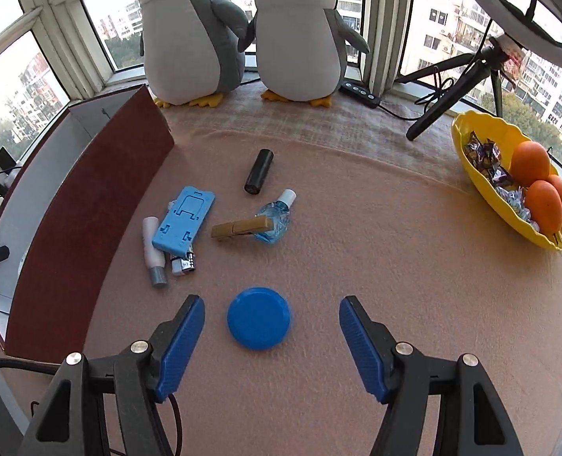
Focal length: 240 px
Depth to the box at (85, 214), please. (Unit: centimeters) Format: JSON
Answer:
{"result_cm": 17.4}
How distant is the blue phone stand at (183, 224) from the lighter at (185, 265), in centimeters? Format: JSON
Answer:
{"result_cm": 3.9}
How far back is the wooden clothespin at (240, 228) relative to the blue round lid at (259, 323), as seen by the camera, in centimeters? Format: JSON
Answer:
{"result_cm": 2.9}
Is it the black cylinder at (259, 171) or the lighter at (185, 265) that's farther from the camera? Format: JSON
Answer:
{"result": "black cylinder"}
